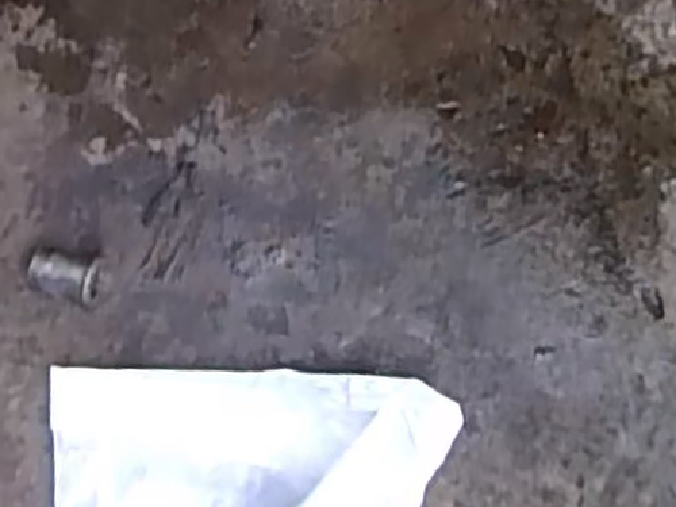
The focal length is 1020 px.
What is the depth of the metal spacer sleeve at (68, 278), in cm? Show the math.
Edge pixels: (26, 270), (100, 285)
Real span ≈ 3.5 cm
Apparent span = √((100 − 26)² + (285 − 270)²) = 76 px
Distance = focal length × real span ÷ apparent span = 1020 × 3.5 ÷ 76 = 47.0 cm
